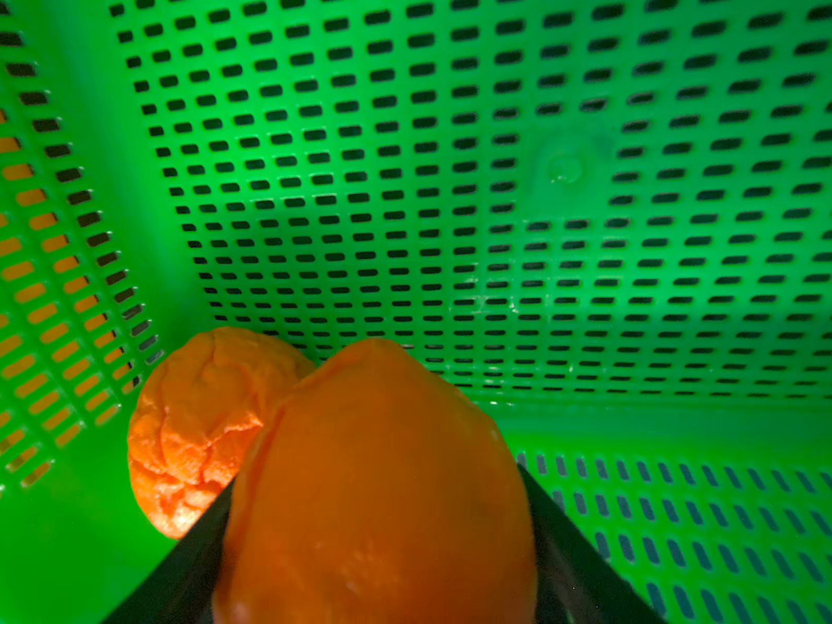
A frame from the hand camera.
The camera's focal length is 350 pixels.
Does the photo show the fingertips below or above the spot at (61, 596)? above
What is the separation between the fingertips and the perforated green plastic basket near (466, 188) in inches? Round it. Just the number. 4
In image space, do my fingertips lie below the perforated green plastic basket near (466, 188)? yes
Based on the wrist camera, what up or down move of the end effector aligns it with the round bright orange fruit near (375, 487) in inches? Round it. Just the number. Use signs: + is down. -1
